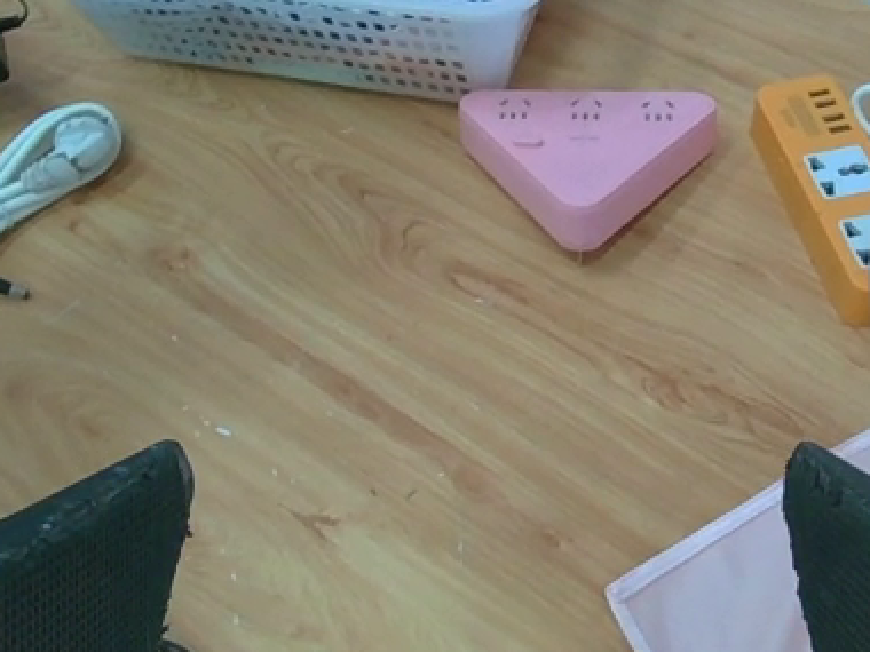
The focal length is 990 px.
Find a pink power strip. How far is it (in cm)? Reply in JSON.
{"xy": [584, 149], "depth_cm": 54.4}
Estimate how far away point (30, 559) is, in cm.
10.0
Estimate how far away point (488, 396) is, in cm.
50.5
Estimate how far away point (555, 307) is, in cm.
53.5
